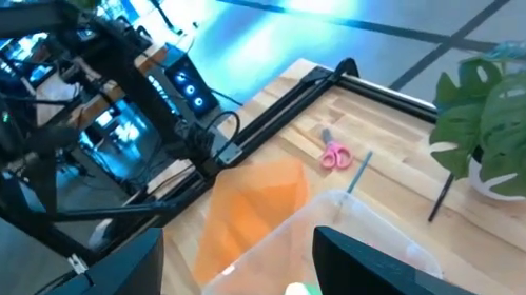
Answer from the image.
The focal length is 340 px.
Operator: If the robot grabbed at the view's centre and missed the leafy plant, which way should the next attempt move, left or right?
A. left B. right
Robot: B
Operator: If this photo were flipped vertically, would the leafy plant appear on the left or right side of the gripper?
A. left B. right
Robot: B
